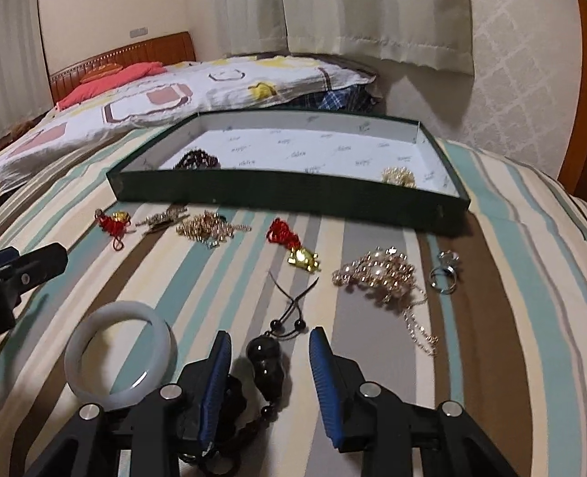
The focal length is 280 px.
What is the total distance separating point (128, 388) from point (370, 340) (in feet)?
0.412

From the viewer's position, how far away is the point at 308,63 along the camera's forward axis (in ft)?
2.993

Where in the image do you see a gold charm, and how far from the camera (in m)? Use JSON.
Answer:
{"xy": [295, 245], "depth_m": 0.180}

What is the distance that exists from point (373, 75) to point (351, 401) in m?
1.066

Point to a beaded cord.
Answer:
[266, 359]

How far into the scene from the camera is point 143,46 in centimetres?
183.7

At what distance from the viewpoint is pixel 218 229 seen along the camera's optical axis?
20.2 centimetres

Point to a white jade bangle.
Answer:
(120, 359)

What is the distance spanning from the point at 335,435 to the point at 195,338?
9.5 centimetres

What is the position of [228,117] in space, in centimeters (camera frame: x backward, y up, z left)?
(-38.1, 18.3, 9.2)

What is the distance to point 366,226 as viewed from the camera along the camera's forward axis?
0.205 m

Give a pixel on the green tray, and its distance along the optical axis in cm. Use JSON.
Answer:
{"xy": [277, 200], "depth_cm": 21.5}

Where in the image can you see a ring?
(443,273)

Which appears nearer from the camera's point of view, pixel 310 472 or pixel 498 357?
pixel 310 472

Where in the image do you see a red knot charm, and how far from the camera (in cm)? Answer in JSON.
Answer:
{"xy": [113, 225], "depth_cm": 20.5}

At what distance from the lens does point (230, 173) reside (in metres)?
0.206

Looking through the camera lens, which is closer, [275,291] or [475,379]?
[475,379]

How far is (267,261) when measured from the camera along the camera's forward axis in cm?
17.7

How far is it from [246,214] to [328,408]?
0.168m

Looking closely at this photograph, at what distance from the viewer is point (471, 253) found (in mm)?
181

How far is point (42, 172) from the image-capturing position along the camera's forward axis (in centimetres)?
40.6

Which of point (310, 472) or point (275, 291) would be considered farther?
point (275, 291)

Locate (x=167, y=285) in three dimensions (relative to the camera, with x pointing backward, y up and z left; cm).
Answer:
(-16.1, -2.9, 7.9)
